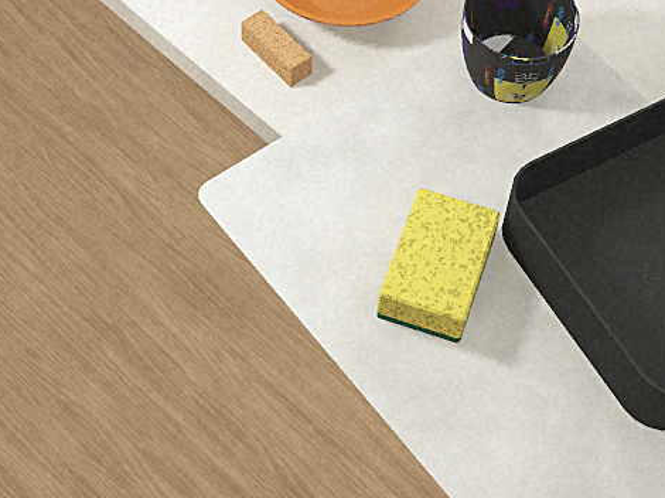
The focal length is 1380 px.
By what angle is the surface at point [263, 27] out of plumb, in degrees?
About 90°

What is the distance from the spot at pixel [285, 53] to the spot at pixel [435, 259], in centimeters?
About 22.3 cm

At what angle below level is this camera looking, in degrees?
About 59°

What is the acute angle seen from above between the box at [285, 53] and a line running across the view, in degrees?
About 49°

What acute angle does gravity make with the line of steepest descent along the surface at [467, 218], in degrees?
About 90°

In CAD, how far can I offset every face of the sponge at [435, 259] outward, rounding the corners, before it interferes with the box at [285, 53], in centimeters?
About 15.1 cm

